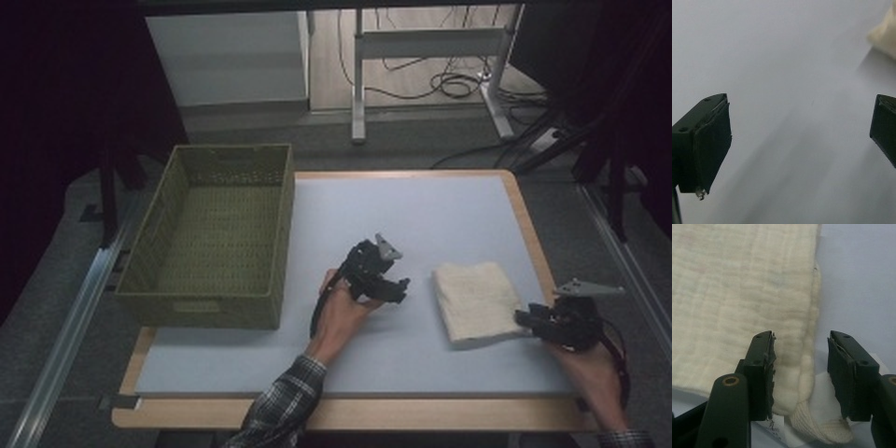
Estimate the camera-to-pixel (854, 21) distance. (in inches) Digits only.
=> 7.1
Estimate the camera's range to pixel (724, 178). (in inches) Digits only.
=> 5.1
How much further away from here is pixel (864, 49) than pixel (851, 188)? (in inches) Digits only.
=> 1.8
